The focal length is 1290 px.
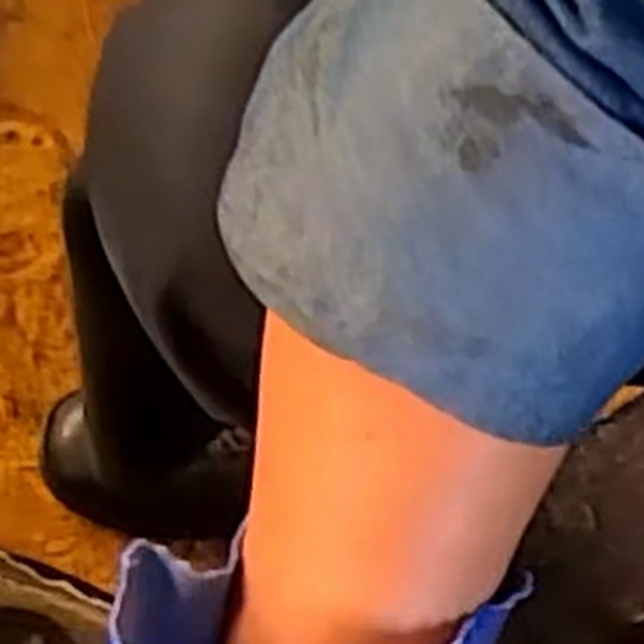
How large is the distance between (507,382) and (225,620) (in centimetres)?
9.4

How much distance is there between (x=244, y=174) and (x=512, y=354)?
0.235 feet

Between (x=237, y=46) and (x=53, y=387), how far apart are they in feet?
1.585

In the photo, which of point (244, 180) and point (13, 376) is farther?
point (13, 376)

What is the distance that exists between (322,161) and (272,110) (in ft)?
0.065

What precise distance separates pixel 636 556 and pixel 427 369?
1.717ft

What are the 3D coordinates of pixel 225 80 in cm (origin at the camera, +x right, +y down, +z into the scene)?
(-2.4, -5.8, 32.1)

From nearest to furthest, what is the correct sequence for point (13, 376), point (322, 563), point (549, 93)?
1. point (549, 93)
2. point (322, 563)
3. point (13, 376)

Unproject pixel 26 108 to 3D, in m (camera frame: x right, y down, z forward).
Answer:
(-0.185, -0.133, 0.825)

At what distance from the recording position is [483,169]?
252 millimetres

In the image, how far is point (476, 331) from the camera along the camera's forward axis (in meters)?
0.263

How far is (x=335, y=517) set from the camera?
0.285m

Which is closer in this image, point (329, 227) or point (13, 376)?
point (329, 227)

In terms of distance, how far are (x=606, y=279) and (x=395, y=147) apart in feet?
0.163

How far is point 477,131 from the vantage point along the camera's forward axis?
0.824 ft

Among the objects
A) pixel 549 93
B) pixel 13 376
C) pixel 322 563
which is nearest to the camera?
pixel 549 93

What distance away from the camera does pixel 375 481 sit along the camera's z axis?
0.283 meters

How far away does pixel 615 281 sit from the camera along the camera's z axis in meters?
0.262

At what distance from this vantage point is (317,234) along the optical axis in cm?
27.0

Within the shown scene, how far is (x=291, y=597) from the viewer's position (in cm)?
29.2

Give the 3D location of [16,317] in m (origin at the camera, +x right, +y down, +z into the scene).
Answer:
(-0.186, -0.002, 0.785)

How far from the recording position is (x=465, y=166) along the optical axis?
25.3 cm

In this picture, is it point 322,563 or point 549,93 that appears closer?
point 549,93
